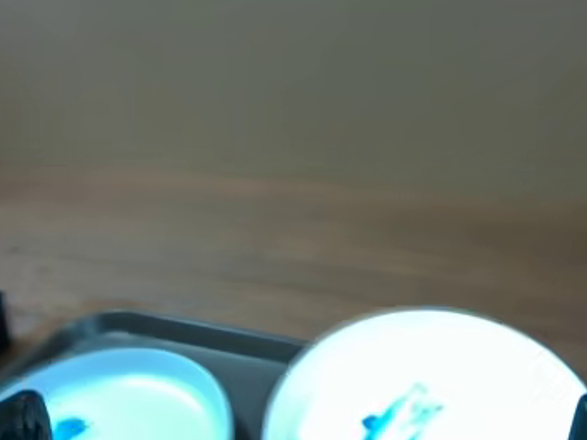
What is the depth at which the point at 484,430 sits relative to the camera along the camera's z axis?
0.31 m

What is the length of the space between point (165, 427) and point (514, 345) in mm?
229

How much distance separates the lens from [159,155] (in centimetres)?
78.6

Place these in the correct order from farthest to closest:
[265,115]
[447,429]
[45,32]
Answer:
[45,32] > [265,115] > [447,429]

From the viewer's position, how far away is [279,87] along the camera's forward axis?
65.5 cm

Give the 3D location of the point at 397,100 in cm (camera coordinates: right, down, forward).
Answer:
(11.7, -13.3, 60.1)

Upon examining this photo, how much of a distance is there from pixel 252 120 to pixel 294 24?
0.446 feet

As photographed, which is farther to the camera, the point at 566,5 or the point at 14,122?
the point at 14,122

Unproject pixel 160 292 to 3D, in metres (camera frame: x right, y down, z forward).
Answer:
(-0.123, 0.068, 0.508)

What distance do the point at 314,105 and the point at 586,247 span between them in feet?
1.09

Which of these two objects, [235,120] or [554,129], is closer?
[554,129]

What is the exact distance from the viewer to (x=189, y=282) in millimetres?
518

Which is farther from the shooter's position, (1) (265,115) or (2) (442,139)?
(1) (265,115)

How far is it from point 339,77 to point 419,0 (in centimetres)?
12.1

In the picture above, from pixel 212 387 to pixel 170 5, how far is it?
497 millimetres

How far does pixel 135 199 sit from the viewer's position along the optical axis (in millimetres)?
716

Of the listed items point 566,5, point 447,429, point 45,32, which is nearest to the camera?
point 447,429

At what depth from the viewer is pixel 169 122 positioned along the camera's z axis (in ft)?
2.46

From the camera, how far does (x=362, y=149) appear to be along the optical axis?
2.121 feet

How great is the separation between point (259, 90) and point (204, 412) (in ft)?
1.40

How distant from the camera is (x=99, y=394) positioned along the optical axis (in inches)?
15.19

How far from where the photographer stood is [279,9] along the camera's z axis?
611 mm

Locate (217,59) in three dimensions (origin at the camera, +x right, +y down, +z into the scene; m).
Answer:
(-0.093, -0.200, 0.673)
